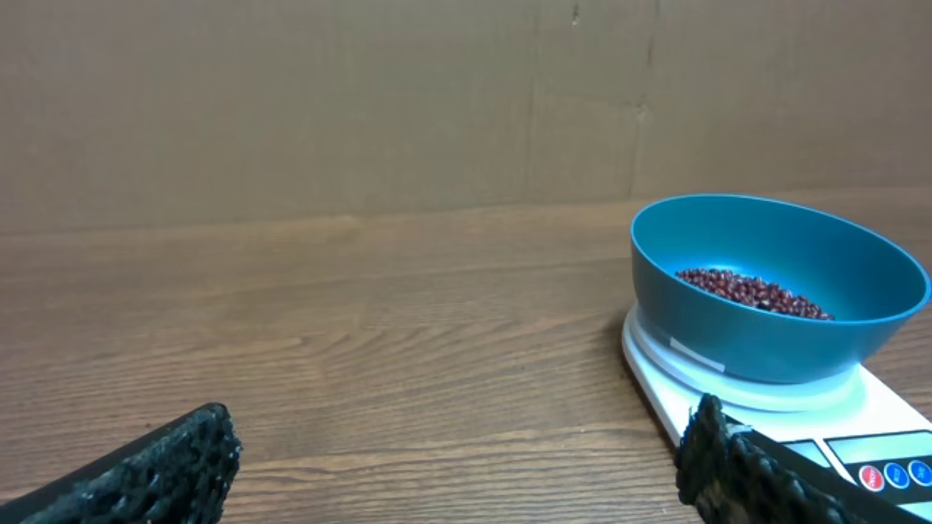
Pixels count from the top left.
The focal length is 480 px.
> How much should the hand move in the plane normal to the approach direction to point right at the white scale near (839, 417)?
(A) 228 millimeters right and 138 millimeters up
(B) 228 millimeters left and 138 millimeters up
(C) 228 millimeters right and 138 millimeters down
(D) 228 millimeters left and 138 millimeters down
(C)
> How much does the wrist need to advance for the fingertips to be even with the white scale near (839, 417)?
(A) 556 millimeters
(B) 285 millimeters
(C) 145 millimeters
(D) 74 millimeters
(C)
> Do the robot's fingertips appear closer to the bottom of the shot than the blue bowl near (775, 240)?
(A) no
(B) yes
(B)
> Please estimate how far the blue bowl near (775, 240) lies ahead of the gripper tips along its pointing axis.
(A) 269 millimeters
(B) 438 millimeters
(A)
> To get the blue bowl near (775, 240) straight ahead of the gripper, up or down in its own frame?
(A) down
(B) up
(A)
